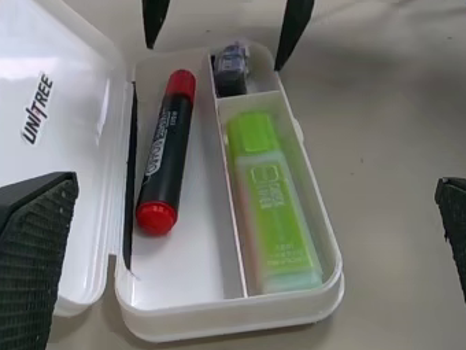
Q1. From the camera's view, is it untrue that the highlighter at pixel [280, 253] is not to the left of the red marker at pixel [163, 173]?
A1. No

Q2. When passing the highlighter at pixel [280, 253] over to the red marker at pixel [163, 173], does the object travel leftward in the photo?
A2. Yes

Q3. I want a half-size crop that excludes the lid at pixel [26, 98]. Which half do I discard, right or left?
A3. Left

